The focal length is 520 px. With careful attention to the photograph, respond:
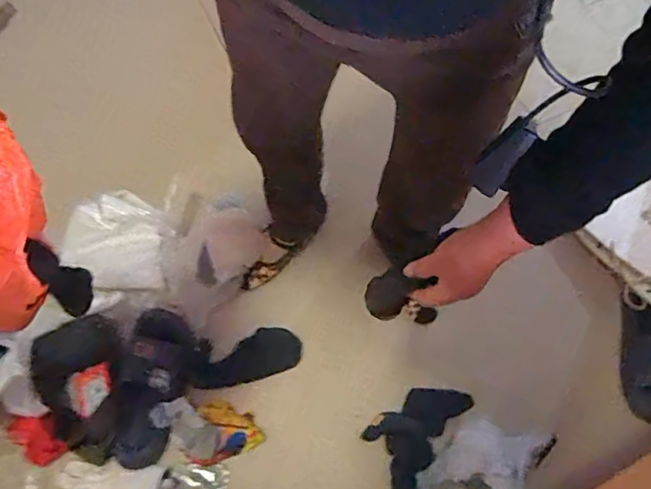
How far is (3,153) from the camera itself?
1.136 ft

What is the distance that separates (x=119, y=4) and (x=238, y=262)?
0.574 metres

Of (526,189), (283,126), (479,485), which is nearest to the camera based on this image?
(526,189)

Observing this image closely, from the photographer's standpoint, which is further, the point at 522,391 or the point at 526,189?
the point at 522,391

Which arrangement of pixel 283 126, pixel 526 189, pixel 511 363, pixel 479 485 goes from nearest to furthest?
1. pixel 526 189
2. pixel 283 126
3. pixel 479 485
4. pixel 511 363

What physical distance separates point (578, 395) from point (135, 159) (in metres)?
1.001

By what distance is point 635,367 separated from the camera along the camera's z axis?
1035 mm

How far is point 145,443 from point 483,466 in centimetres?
62.4

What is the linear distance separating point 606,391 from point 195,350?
31.78 inches

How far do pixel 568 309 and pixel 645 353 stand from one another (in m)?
0.168

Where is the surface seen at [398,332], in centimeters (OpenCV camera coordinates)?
(15.0, 18.1, 107.9)

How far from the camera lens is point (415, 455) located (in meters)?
0.977

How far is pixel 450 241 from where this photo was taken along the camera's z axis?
0.531 meters

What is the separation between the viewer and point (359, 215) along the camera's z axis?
3.728ft

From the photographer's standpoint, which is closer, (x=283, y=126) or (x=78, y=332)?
(x=283, y=126)

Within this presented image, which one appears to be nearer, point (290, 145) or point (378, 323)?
point (290, 145)

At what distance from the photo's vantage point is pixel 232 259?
3.452 ft

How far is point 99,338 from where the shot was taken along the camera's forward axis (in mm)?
1039

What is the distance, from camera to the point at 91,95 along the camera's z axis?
3.402 feet

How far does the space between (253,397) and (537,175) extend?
0.758m

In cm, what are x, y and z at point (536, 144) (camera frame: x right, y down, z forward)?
(17.7, -8.4, 43.4)

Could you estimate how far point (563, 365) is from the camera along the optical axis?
104.2cm

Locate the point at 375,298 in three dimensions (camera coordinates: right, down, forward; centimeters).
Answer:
(5.7, 6.2, 59.9)
